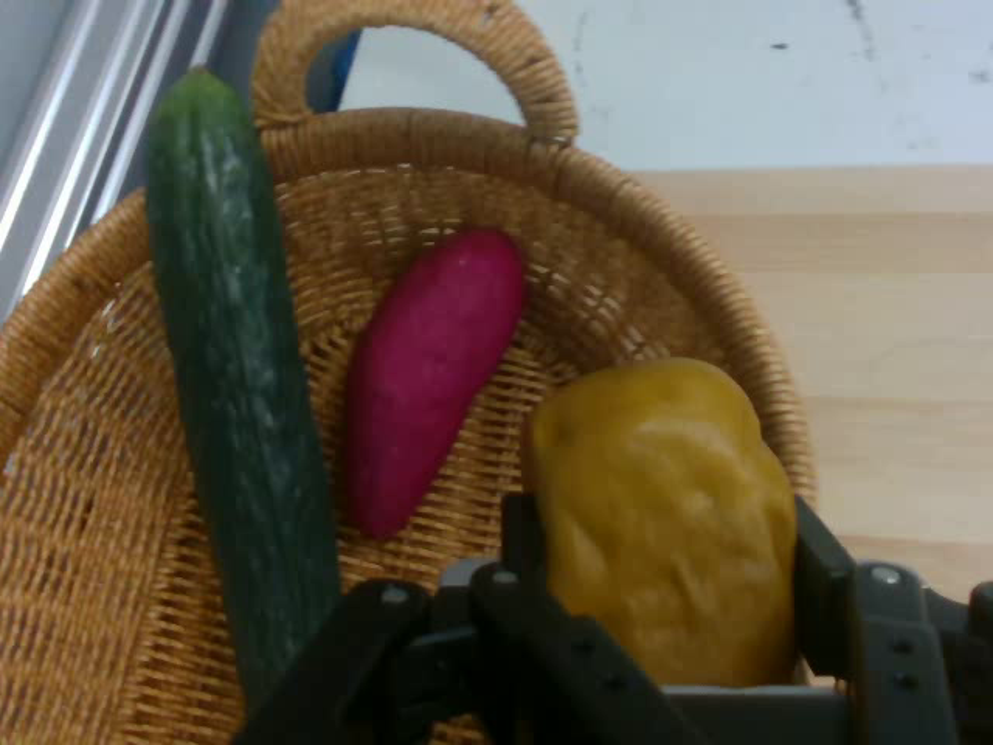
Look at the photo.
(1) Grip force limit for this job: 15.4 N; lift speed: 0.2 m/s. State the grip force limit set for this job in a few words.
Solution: 15.4 N
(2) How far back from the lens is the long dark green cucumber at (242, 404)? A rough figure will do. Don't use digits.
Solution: Two hundred seventy-six millimetres
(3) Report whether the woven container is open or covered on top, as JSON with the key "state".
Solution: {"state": "open"}
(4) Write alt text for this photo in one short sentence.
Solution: A gripper is at a lumpy yellow item in a woven basket that also holds a cucumber and a magenta vegetable.
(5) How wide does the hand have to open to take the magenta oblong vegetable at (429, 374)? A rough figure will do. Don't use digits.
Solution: Forty-four millimetres
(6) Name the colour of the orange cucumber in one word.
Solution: Green
